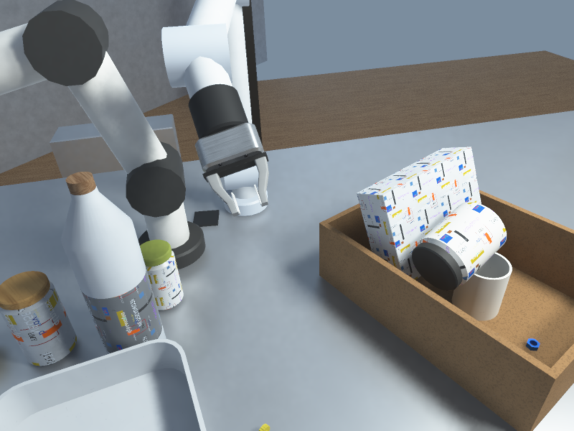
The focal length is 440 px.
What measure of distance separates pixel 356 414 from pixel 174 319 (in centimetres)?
33.8

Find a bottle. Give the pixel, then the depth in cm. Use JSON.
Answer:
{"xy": [109, 267], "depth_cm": 54.6}

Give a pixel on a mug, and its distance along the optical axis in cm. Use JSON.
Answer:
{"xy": [484, 290], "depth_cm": 67.4}

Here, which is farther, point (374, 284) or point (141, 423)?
point (374, 284)

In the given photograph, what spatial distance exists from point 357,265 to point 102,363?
405mm

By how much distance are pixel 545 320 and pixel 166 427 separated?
1.977 feet

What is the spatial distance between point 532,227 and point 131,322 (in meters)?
0.67

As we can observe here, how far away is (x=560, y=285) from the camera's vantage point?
0.75 m

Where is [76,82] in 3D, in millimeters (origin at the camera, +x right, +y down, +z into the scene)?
(-306, -193, 634)

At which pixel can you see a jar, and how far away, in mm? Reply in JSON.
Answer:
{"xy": [458, 246], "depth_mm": 615}

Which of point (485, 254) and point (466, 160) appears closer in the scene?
point (485, 254)

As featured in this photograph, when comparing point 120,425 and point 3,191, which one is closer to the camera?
point 120,425

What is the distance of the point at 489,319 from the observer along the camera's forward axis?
2.329 ft

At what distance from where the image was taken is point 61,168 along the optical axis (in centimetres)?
173.0

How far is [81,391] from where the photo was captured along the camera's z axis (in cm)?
61.9

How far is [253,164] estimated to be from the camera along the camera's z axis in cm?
56.3

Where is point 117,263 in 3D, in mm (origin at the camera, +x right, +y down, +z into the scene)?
(-214, 60, 550)

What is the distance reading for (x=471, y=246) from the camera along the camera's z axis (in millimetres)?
619

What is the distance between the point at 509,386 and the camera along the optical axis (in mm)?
543

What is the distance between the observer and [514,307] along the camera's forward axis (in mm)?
730
